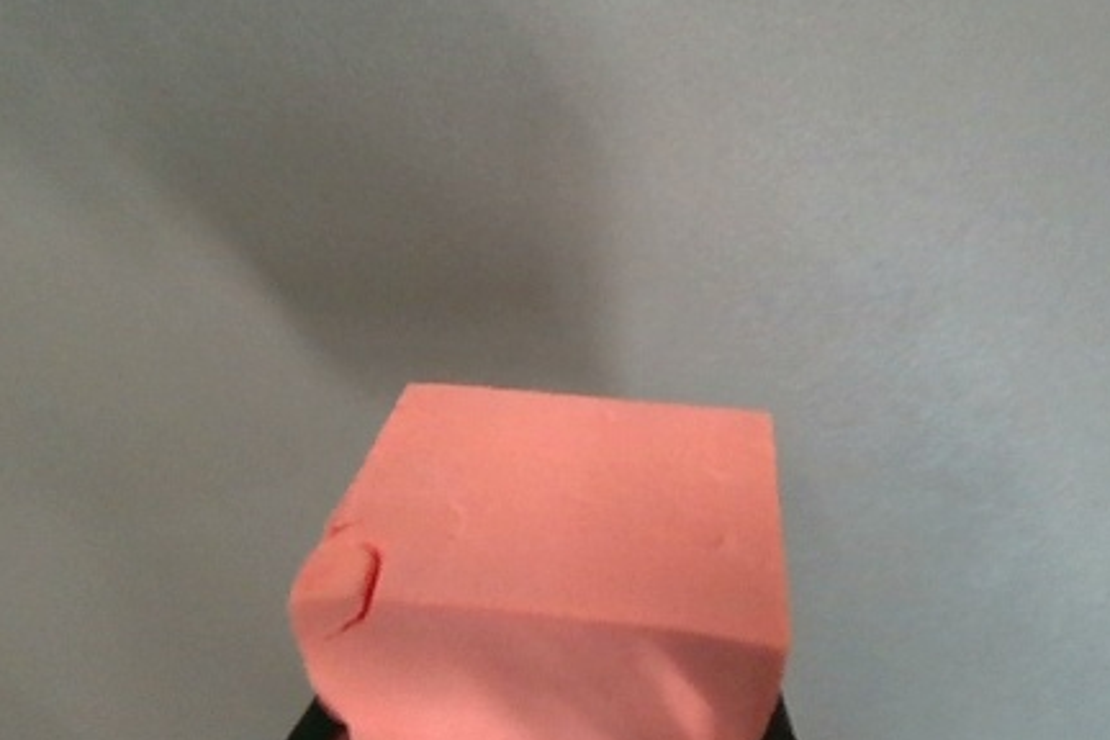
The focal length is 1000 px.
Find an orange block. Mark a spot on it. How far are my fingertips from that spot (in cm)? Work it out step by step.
Where the fingertips would meet: at (557, 731), depth: about 16.4 cm
Orange block: at (540, 599), depth: about 12.0 cm
Forward = object depth - fingertip depth = 12.0 - 16.4 = -4.4 cm
Right of the fingertips: about 0.1 cm
Down from the fingertips: about -3.3 cm
Total distance = sqrt(forward^2 + right^2 + down^2) = sqrt((-4.4)^2 + 0.1^2 + (-3.3)^2) = 5.5 cm
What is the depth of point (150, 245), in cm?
24.4
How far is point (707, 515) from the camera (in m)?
0.136
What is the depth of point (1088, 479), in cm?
26.4
